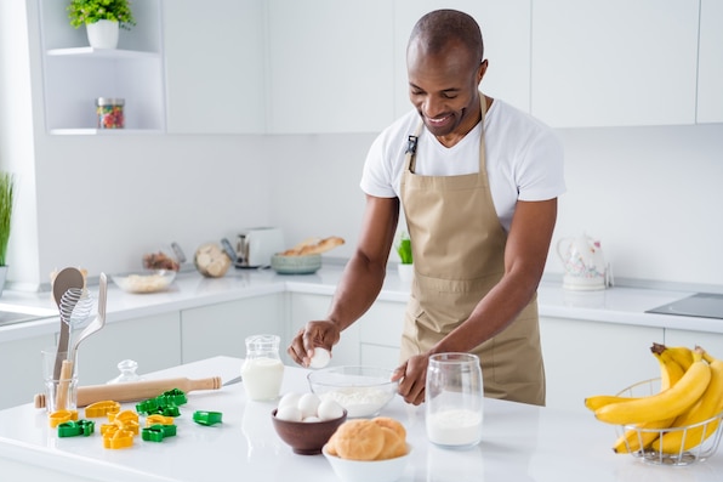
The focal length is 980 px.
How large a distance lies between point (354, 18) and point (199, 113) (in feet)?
2.45

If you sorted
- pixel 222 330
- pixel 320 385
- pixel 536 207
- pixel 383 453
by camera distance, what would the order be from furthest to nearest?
1. pixel 222 330
2. pixel 536 207
3. pixel 320 385
4. pixel 383 453

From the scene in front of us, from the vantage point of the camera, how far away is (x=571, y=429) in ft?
5.94

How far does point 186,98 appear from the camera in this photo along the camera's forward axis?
3.99 metres

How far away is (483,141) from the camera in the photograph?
2.35 meters

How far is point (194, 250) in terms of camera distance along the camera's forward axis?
4309 mm

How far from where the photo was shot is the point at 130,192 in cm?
398

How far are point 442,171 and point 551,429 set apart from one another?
0.82m

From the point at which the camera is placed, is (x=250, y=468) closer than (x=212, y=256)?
Yes

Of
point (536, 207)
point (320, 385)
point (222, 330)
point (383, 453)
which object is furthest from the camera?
point (222, 330)

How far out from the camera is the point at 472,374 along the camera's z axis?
1624 millimetres

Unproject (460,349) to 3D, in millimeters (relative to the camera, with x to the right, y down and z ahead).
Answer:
(203, 221, 2011)

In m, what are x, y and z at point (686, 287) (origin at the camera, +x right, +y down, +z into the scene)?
(1.19, 0.17, 3.60)

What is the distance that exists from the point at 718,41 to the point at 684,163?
1.79ft

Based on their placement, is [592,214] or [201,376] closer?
[201,376]

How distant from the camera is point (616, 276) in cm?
376

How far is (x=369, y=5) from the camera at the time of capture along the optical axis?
3.91 meters

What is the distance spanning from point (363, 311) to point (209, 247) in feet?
6.02

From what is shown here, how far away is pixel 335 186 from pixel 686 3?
5.96ft

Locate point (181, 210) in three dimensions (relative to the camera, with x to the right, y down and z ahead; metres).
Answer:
(-0.77, -0.13, 4.22)

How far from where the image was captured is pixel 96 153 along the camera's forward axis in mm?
3822

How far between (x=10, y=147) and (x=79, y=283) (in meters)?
1.77

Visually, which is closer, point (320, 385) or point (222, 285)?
point (320, 385)
